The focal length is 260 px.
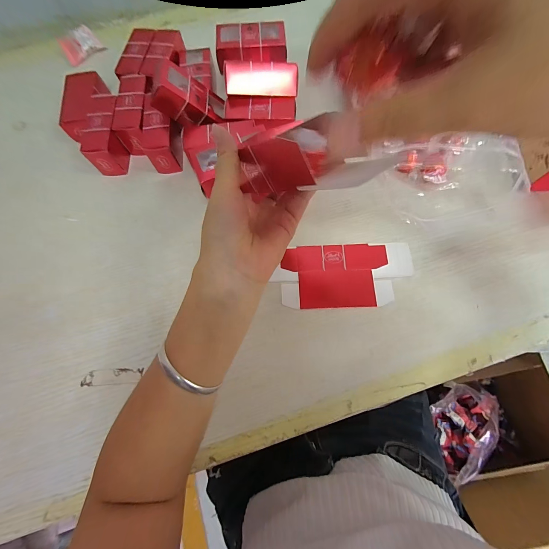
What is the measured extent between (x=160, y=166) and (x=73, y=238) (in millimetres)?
139

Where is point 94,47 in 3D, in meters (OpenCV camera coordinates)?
(-0.292, -0.370, 0.427)

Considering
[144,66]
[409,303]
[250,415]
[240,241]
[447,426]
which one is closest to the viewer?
[240,241]

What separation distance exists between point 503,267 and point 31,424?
554mm

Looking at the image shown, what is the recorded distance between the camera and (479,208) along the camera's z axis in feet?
1.087

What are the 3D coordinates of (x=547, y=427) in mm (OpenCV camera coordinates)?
(654, 366, 629)

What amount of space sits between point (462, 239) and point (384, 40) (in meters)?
0.286

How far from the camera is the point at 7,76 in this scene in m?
0.420

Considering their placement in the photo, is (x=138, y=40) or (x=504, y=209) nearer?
(x=504, y=209)

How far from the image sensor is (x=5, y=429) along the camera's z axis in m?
0.280

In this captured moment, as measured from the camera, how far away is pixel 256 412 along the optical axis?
0.898 ft

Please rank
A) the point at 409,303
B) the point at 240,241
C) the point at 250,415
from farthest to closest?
the point at 409,303
the point at 250,415
the point at 240,241

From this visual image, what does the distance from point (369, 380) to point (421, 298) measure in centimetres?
11.4

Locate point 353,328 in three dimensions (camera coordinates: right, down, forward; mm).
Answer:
(89, 61, 296)

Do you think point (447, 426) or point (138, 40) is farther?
point (447, 426)

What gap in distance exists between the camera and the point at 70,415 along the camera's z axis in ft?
0.918

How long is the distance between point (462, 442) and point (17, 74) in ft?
3.841

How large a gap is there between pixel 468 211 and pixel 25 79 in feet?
2.281

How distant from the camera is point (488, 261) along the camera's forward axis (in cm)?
31.1

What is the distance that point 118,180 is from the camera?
0.361m

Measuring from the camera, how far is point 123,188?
1.185 feet

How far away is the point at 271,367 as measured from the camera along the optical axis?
28.8cm

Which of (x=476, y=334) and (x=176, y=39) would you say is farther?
(x=176, y=39)
